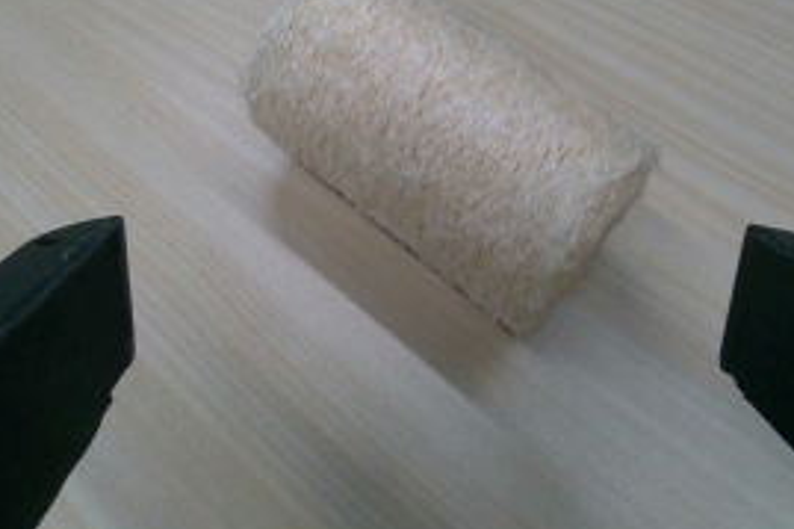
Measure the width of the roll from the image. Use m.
About 0.044 meters

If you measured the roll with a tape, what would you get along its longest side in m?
About 0.077 meters

